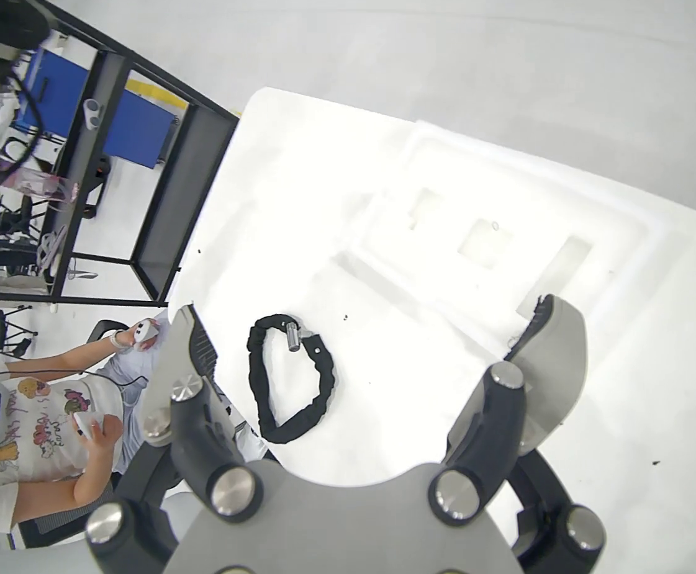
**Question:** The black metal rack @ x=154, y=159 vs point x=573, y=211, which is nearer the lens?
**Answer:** Going with point x=573, y=211.

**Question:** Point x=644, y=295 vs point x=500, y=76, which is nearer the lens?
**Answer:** Going with point x=644, y=295.

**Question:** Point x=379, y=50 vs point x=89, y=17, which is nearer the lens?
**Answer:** Going with point x=379, y=50.

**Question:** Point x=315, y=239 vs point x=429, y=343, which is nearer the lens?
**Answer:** Going with point x=429, y=343.

